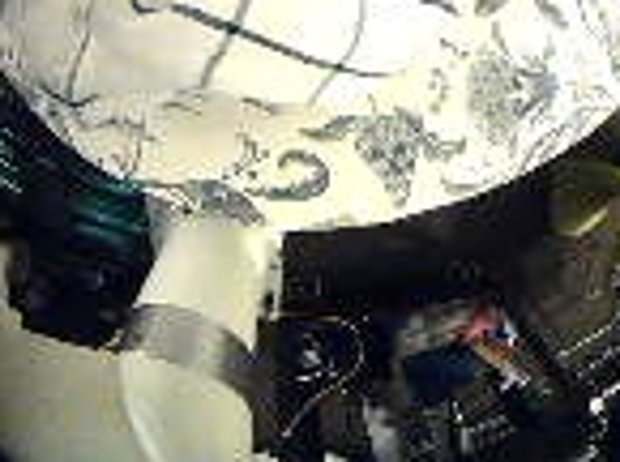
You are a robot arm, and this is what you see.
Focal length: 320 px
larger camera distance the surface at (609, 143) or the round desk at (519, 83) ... the surface at (609, 143)
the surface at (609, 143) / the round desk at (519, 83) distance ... 142 cm
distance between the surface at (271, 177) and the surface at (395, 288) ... 132 cm
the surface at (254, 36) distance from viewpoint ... 12 cm
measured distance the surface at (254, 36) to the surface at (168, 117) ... 14 cm
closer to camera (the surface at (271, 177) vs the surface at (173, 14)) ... the surface at (173, 14)
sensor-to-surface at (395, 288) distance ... 148 cm
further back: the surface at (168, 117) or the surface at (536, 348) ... the surface at (536, 348)
